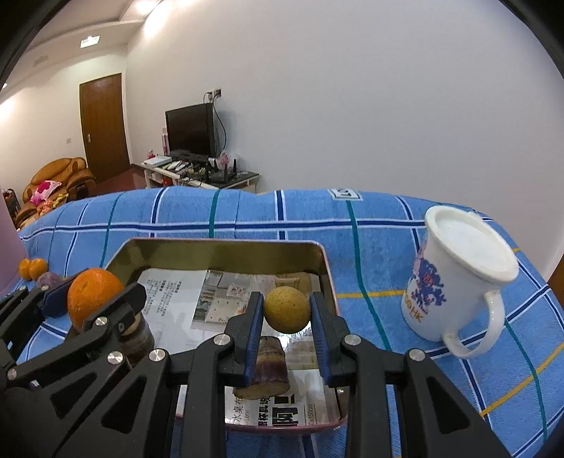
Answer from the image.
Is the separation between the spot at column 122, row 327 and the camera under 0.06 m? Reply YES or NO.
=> NO
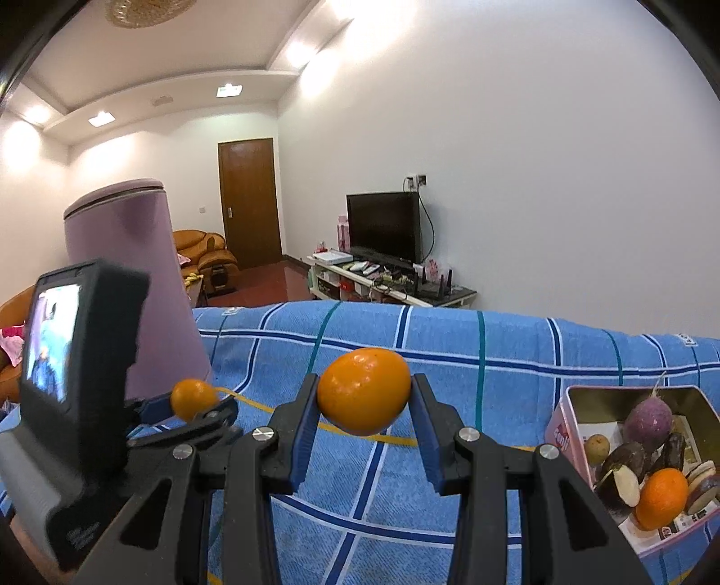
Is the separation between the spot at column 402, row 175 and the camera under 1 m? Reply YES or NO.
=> NO
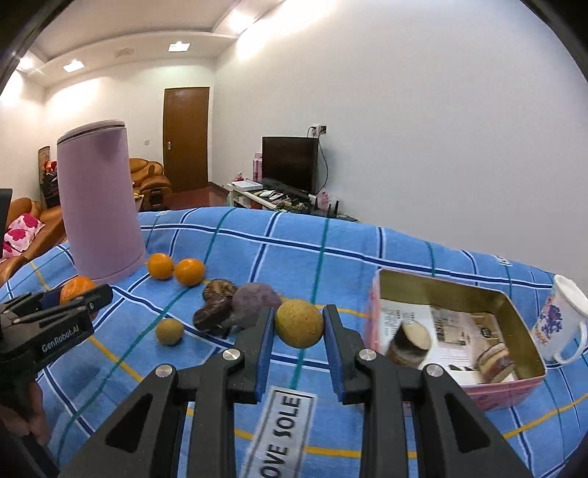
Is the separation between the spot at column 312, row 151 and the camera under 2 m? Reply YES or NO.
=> YES
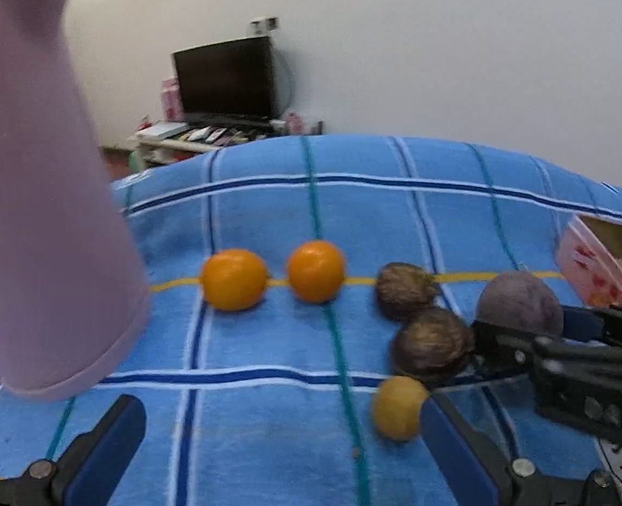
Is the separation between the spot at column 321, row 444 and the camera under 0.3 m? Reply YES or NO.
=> YES
